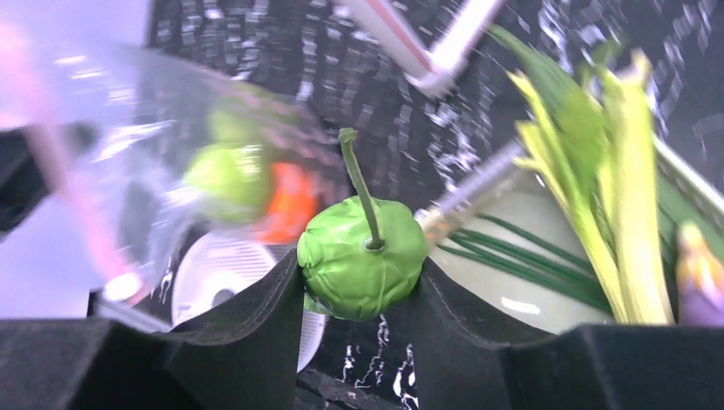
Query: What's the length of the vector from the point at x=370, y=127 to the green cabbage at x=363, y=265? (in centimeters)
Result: 34.5 centimeters
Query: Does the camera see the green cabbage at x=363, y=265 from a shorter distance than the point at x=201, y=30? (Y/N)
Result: Y
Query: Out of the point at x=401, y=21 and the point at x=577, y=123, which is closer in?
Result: the point at x=577, y=123
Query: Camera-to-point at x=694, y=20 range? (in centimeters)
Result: 29.9 centimeters
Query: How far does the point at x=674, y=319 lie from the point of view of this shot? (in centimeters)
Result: 23.6 centimeters
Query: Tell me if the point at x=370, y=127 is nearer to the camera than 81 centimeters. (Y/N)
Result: Y
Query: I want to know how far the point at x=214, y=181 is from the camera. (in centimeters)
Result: 30.0 centimeters
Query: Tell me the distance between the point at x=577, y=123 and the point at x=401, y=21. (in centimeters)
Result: 14.2 centimeters
